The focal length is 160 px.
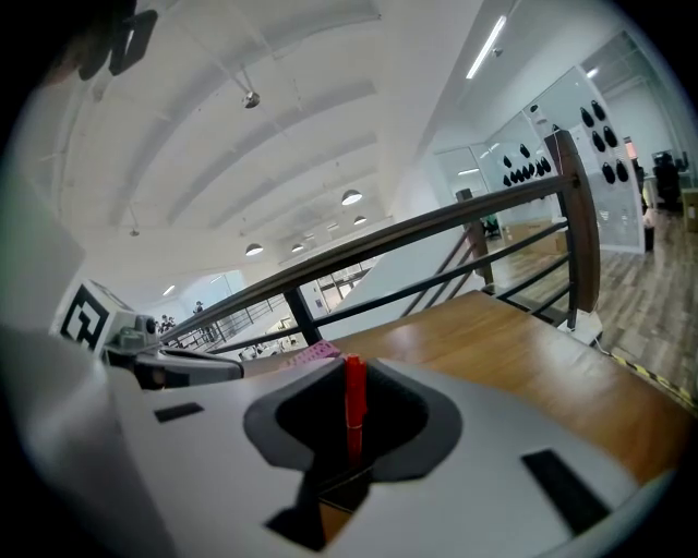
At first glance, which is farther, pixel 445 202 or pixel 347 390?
pixel 445 202

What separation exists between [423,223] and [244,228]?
5.75 meters

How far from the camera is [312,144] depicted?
9.607 feet

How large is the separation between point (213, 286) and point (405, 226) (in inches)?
239.02

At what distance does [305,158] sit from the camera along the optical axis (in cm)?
325.5

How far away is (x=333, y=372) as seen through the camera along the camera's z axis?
89 millimetres

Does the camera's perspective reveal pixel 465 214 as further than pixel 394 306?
No

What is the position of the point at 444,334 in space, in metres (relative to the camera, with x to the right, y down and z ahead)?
(0.203, 0.130, 0.340)

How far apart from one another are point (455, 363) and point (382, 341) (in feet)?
0.66

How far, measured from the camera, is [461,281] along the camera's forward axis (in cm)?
190.9

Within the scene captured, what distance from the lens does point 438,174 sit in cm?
265.6

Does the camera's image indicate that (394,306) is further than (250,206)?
No

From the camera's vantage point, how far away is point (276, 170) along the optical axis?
320.9 centimetres

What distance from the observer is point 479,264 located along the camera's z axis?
53.1 cm

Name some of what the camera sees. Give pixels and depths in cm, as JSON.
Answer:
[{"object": "red marker", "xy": [354, 397], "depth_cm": 9.5}]

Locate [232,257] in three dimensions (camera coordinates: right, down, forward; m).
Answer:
(-4.026, -0.644, 4.628)

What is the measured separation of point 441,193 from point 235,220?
5.33 metres

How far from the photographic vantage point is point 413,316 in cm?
48.0
